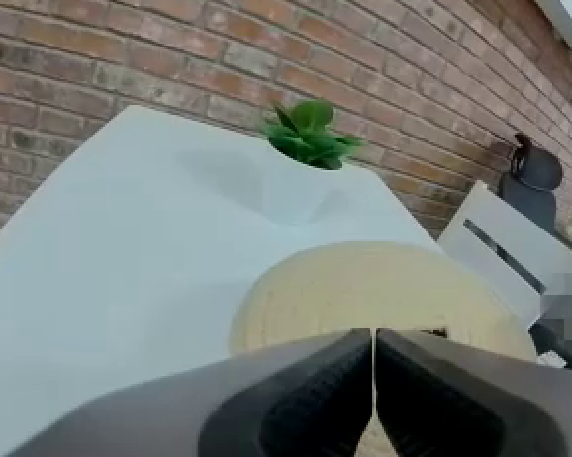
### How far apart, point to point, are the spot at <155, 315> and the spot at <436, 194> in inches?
36.8 in or so.

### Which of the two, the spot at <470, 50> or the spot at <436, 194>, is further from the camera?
The farther one is the spot at <436, 194>.

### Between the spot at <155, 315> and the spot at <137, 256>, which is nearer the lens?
The spot at <155, 315> is closer to the camera.

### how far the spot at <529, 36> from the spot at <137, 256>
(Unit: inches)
The distance is about 44.4 in.

